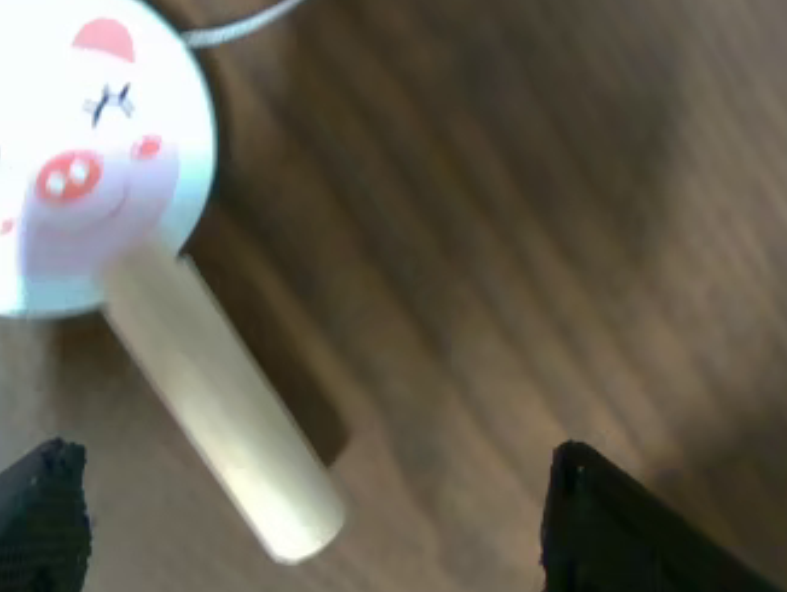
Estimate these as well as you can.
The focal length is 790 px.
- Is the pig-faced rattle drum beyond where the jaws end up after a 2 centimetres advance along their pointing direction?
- yes
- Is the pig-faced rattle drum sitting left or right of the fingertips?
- Left, as far as I can tell.
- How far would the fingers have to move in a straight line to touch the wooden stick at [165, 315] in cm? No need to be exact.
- The fingertips are 4 centimetres from the wooden stick.
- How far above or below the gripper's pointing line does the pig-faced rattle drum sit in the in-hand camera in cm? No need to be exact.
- Estimate: 3 centimetres up.
